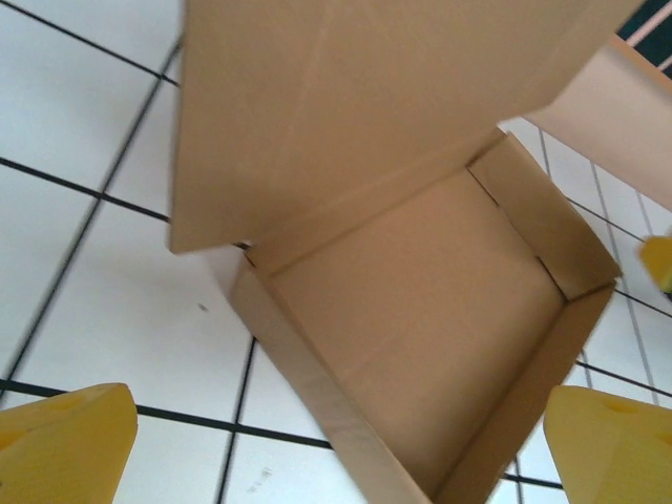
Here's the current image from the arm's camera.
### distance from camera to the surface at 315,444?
roughly 224 millimetres

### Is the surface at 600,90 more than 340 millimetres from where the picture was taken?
yes

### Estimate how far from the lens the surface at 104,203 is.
roughly 221 millimetres

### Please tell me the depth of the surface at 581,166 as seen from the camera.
roughly 528 millimetres

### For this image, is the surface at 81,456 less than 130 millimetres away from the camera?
yes

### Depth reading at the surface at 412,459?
roughly 247 millimetres

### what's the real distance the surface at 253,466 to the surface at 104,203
roughly 157 millimetres

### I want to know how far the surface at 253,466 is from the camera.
roughly 203 millimetres

